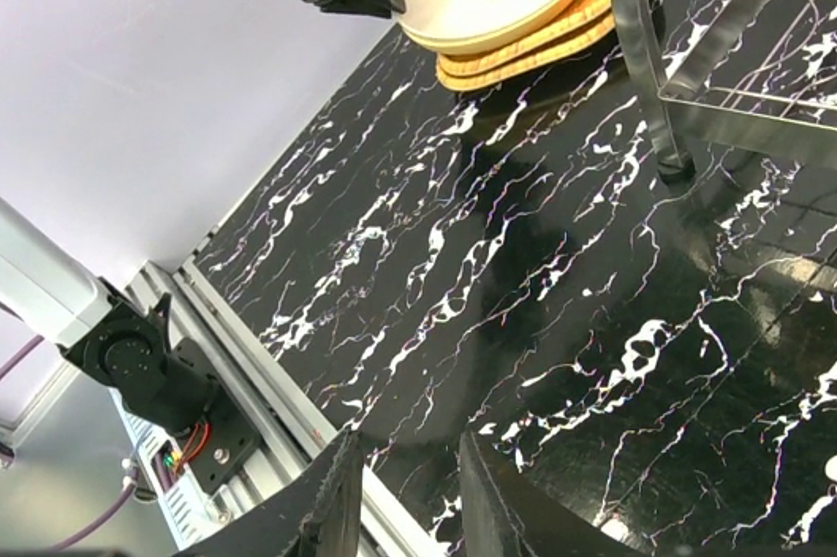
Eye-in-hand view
**If the gripper's shell got scuffed by the rack leg at pixel column 630, row 5, which side, right or left in the camera's view, would the scuff most likely be on?
Options: right | left**
right

**For the quickest grab of the rack leg at pixel column 630, row 5, should the gripper parked at the left or right edge of the picture be used?
Options: left | right**
right

